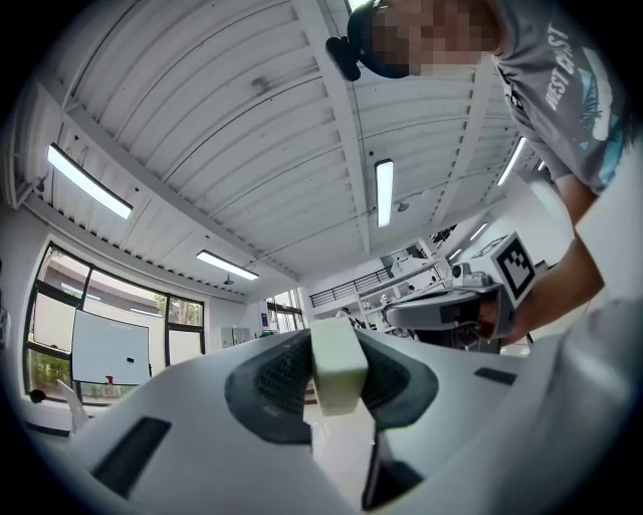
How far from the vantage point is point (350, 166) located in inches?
62.16

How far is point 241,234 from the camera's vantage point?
215.0 cm

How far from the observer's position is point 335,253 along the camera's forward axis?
3.506 metres

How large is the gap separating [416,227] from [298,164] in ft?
10.720

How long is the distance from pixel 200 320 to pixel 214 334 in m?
0.674

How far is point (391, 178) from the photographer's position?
150.8 centimetres

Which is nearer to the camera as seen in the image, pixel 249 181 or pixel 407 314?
pixel 407 314

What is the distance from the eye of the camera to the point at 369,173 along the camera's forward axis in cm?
182.9

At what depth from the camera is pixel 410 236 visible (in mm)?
3390

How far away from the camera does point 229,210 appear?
172.0 centimetres

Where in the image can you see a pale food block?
[338,366]

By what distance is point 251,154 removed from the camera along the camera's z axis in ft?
4.093

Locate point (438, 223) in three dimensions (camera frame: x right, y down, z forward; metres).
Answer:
(2.928, -0.831, 3.268)

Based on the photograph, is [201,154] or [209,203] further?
[209,203]

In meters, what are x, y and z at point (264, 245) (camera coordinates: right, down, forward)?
(-1.041, -0.184, 2.561)

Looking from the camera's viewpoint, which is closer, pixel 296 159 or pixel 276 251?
pixel 296 159

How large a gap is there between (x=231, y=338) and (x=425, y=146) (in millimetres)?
4947

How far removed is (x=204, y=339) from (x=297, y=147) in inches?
166.03
